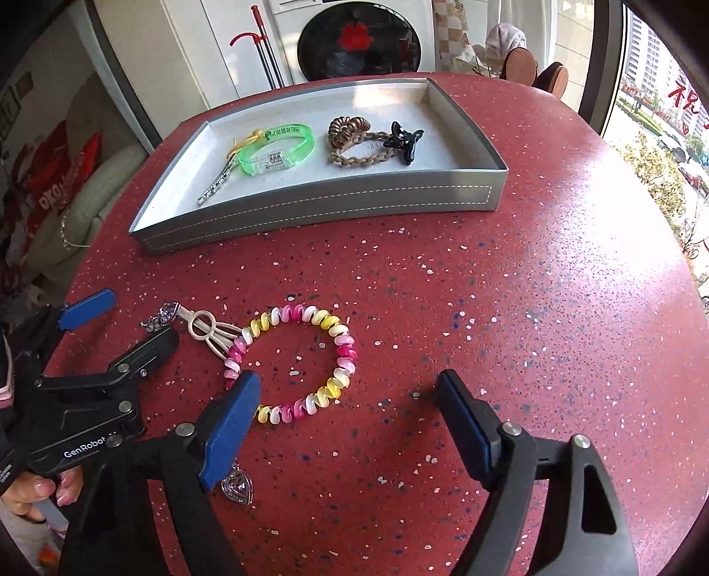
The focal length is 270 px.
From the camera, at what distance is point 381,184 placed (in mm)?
149

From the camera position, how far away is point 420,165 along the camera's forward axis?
190 mm

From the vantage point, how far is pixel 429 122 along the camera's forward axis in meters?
0.227

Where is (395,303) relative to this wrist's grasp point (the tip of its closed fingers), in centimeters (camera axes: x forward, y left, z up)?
(1.5, -2.5, 3.6)

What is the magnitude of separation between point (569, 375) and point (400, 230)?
13.6 cm

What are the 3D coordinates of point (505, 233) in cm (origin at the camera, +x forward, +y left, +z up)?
(15.5, -10.5, 4.6)

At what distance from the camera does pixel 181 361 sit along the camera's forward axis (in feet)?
0.485

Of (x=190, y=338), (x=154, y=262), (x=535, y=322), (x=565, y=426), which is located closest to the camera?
(x=565, y=426)

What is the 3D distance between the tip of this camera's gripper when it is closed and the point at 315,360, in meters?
0.020

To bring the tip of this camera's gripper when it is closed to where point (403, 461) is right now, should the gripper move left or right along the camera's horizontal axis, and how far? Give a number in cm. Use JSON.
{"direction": "right", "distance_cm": 2.5}

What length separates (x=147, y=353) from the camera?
4.73 inches

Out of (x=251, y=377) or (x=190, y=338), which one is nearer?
(x=251, y=377)

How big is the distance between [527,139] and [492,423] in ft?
0.967

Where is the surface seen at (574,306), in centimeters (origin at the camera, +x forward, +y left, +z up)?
(12.4, -13.9, -0.3)

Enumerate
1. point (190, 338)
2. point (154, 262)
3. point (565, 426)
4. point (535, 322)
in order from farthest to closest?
point (154, 262), point (190, 338), point (535, 322), point (565, 426)

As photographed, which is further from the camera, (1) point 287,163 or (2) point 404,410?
(1) point 287,163

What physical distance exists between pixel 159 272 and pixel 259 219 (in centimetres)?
10.5

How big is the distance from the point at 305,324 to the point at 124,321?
16.7cm

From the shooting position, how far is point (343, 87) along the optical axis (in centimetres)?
24.7

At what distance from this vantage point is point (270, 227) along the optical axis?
0.590 ft

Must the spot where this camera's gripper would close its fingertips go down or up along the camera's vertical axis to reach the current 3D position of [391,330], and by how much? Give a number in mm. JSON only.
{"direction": "up", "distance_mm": 22}

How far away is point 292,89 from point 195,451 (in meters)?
0.502

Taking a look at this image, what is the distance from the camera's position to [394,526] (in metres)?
0.092

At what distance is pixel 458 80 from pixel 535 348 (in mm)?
430

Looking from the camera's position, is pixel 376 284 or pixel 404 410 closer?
pixel 404 410

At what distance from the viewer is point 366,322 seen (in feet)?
0.466

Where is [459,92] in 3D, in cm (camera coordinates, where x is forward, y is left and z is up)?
(27.3, -15.8, 29.4)
